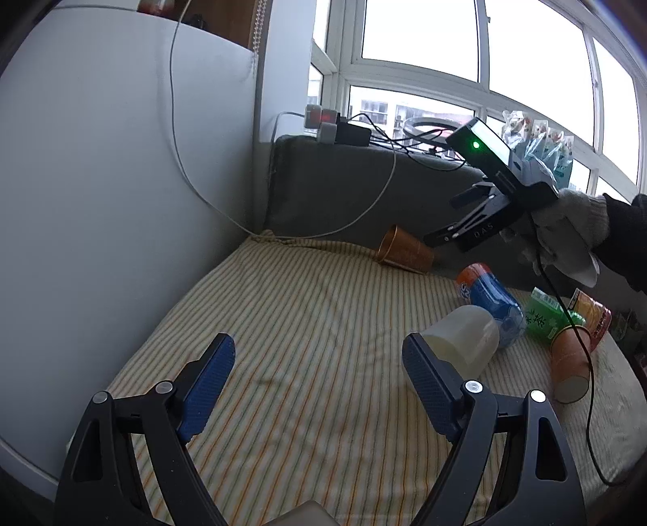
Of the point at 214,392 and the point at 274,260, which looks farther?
the point at 274,260

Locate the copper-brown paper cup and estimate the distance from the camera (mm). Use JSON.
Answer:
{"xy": [404, 251], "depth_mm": 382}

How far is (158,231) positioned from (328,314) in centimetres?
24.4

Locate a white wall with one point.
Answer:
(101, 161)

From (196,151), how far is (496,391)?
49.1 centimetres

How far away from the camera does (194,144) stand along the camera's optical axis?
0.963ft

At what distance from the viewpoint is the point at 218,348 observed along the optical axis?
0.098 metres

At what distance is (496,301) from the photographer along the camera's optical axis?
246 millimetres

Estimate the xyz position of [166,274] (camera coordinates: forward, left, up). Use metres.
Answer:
(0.299, 0.211, -0.007)

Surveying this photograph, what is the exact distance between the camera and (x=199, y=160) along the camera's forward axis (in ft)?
1.032

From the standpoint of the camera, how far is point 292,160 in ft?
1.435

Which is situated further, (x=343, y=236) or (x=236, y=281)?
(x=343, y=236)

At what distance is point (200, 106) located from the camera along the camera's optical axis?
10.76 inches

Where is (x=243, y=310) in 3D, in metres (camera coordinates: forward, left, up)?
(0.287, 0.090, -0.050)

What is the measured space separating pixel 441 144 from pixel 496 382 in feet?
1.917

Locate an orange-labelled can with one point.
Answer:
(592, 319)

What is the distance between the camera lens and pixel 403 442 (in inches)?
6.17

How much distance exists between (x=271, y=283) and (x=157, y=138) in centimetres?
24.9

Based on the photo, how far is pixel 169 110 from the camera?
0.729ft

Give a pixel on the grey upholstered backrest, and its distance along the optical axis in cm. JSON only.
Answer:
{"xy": [344, 189], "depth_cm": 43.2}

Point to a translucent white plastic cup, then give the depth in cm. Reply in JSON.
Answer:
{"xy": [464, 340], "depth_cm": 17.3}

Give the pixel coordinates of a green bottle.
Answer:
(545, 319)

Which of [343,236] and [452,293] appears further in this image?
[343,236]
